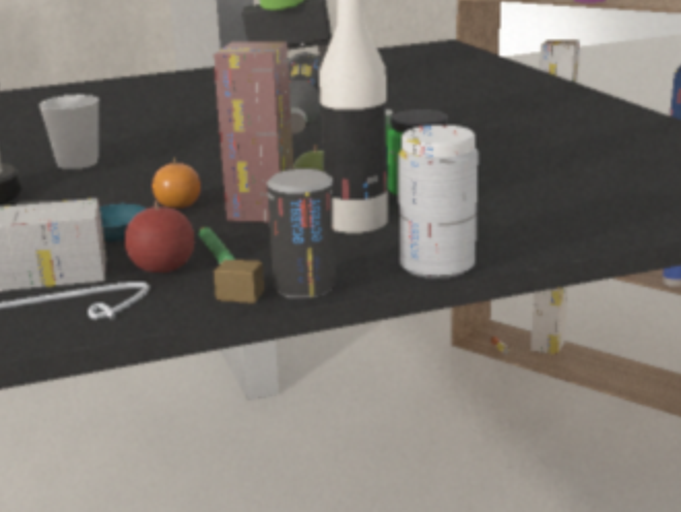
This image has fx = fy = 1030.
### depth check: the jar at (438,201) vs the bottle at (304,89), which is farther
I think the bottle.

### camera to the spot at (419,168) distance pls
Approximately 41.9 inches.

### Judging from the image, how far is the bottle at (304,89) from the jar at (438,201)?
Estimated: 15.9 inches.

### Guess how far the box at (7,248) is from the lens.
It's about 43.3 inches away.

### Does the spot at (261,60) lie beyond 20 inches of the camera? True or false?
True.

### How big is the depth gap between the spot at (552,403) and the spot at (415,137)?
About 55.2 inches further away.

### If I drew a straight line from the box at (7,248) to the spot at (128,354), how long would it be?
It comes to 8.3 inches.

